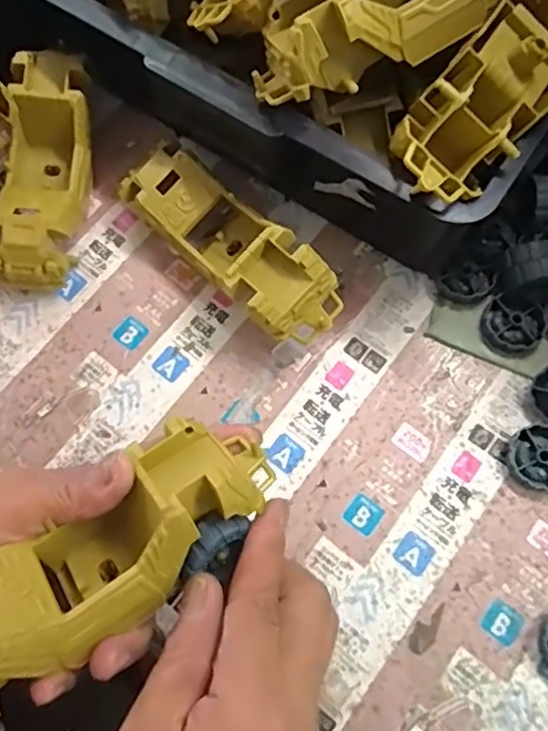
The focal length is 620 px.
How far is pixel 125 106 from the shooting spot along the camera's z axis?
46.9 cm

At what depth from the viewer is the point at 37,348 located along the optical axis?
414 mm

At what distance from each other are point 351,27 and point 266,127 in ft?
0.227

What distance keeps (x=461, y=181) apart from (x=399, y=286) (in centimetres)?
11.4

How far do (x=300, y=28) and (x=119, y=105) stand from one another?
213 millimetres

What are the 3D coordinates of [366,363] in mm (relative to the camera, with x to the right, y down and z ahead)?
(61, -1, 415)

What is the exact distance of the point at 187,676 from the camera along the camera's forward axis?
25.5 centimetres

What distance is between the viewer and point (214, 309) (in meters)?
0.425

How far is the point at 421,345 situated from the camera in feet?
1.375

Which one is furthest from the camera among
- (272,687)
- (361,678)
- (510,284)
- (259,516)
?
(510,284)

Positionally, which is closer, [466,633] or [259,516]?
[259,516]

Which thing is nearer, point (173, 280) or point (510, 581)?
point (510, 581)

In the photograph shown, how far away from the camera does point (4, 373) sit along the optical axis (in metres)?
0.409

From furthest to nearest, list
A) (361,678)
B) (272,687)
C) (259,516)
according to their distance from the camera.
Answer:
1. (361,678)
2. (259,516)
3. (272,687)

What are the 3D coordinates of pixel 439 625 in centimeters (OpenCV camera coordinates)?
(9.4, 14.8, 36.9)

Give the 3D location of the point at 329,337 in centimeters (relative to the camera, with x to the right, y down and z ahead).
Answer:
(3.7, -1.9, 42.0)

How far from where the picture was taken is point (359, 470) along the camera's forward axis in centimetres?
39.4

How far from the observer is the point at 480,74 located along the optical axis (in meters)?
0.331

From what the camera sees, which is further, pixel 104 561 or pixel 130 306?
pixel 130 306

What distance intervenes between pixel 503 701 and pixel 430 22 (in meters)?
0.368

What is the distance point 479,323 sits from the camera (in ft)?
1.369

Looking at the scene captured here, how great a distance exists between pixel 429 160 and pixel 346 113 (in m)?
0.080

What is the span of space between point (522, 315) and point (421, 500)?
0.138m
